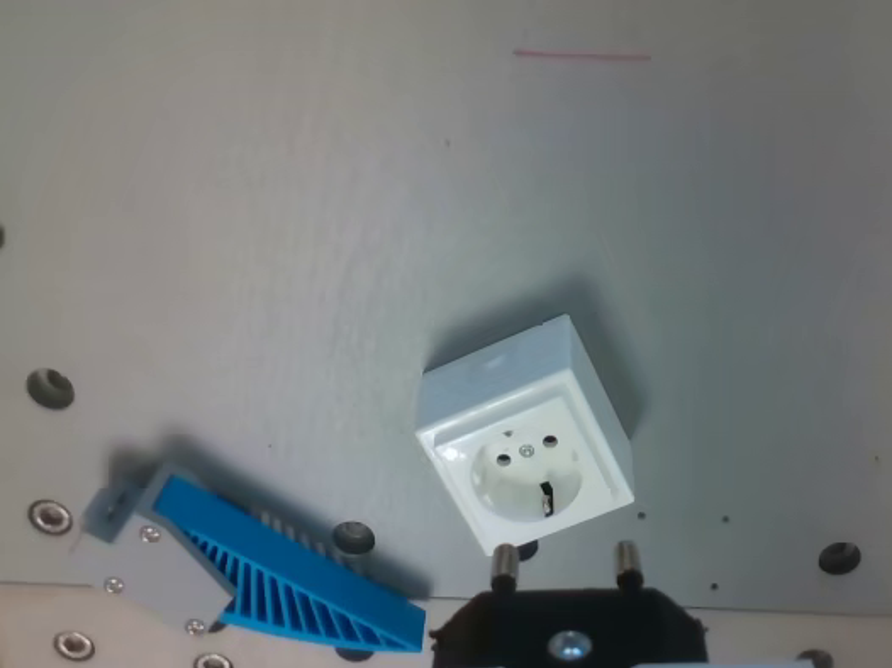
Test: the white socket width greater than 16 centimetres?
No.
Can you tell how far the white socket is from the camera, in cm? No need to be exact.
38 centimetres.
